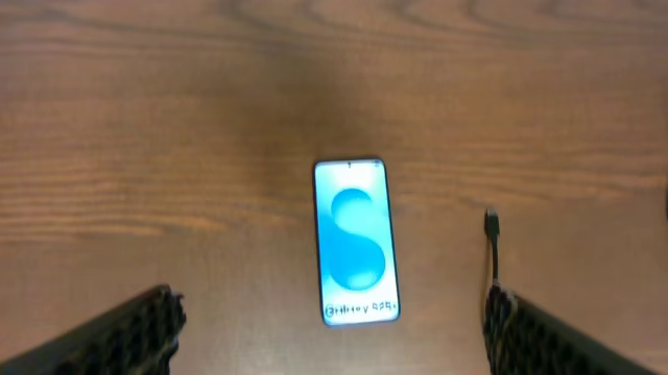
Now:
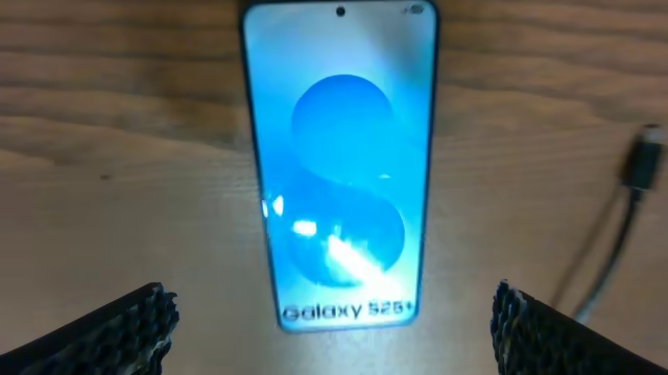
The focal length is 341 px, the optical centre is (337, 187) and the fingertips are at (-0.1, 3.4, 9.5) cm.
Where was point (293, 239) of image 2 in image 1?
[332, 263]
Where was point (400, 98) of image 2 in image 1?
[375, 197]
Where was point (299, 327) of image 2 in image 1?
[334, 320]
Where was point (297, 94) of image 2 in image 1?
[333, 196]
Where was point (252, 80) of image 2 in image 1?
[316, 192]
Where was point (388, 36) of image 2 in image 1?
[367, 174]
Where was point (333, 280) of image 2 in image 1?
[352, 288]
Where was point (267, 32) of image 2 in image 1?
[323, 173]
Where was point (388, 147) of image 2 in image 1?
[373, 218]
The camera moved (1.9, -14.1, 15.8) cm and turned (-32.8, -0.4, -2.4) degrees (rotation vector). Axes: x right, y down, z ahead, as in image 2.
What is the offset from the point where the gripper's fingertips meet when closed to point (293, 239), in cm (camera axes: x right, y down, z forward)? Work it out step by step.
Same point in image 1: (332, 263)
Lens distortion: small
With the camera's turn undone = (332, 263) rotated by (32.8, 0.4, 2.4) degrees = (335, 61)
Shift in y = 61 - 239 = -178 px
Pixels from centre = 61 - 187 = -126 px
Depth = (focal length * move down - pixels from centre * move ahead) / shift = (341 * (-14.1) - (-126) * 15.8) / (-178) = (-4808.1 - (-1990.8)) / (-178) = -2817.3 / (-178) = 15.8 cm
Right of the camera = (x - centre x) * depth / focal length = (293 - 337) * 15.8 / 341 = -2.0 cm
Down from the camera = (y - centre y) * depth / focal length = (239 - 187) * 15.8 / 341 = 2.4 cm
From the fingertips = (right, down, depth) - fingertips = (-2.0, 2.4, 15.8) - (-0.1, 3.4, 9.5) = (-1.9, -1.0, 6.3) cm
Between the fingers? no
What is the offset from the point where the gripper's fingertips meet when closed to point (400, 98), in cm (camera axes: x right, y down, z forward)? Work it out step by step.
Same point in image 1: (375, 197)
Lens distortion: small
With the camera's turn undone = (375, 197) rotated by (32.8, 0.4, 2.4) degrees = (388, -17)
Shift in y = -17 - 98 = -115 px
Pixels from centre = -17 - 187 = -204 px
Depth = (focal length * move down - pixels from centre * move ahead) / shift = (341 * (-14.1) - (-204) * 15.8) / (-115) = (-4808.1 - (-3223.2)) / (-115) = -1584.9 / (-115) = 13.8 cm
Right of the camera = (x - centre x) * depth / focal length = (400 - 337) * 13.8 / 341 = 2.5 cm
Down from the camera = (y - centre y) * depth / focal length = (98 - 187) * 13.8 / 341 = -3.6 cm
From the fingertips = (right, down, depth) - fingertips = (2.5, -3.6, 13.8) - (-0.1, 3.4, 9.5) = (2.6, -7.0, 4.3) cm
Between the fingers? no
